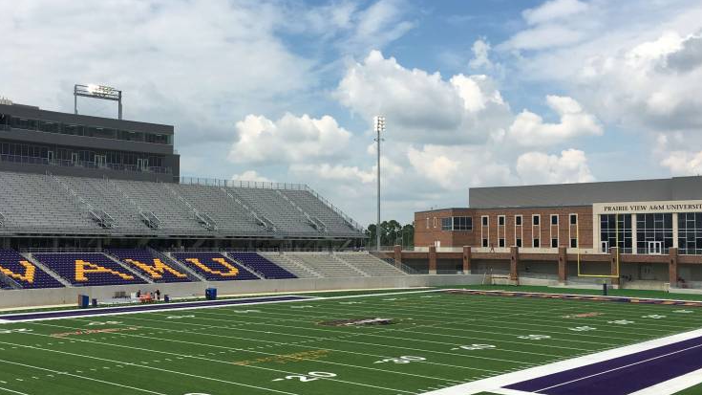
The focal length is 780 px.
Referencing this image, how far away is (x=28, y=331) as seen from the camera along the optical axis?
117 ft

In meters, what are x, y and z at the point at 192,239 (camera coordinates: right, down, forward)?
(-14.57, 3.86, 71.24)

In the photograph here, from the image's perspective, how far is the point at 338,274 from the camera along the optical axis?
2829 inches

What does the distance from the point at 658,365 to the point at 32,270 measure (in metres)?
41.5

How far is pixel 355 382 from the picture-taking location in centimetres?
2409

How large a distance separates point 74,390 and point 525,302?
39.9m

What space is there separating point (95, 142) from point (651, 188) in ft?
181

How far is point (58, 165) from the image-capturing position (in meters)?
72.5

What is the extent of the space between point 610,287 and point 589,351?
42.4 meters

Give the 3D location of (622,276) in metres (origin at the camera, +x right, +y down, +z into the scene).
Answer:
(24.76, 7.27, 73.05)

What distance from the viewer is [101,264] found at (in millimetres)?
58388

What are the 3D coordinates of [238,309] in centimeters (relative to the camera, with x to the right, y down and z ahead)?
(-693, 687, 4775)

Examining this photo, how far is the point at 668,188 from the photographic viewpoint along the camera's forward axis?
258 ft

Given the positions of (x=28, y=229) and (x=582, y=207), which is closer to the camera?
(x=28, y=229)

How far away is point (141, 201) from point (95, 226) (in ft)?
29.5

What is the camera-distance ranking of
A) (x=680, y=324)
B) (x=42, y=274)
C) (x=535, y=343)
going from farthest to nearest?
1. (x=42, y=274)
2. (x=680, y=324)
3. (x=535, y=343)

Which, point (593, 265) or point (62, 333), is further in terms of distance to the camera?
point (593, 265)

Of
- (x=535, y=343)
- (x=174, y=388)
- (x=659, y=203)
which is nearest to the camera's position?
(x=174, y=388)

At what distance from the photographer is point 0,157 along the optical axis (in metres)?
69.1

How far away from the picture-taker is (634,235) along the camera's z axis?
73.2 meters

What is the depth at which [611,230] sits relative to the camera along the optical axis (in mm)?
74418

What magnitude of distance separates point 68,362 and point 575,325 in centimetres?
2570

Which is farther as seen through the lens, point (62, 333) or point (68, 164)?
point (68, 164)
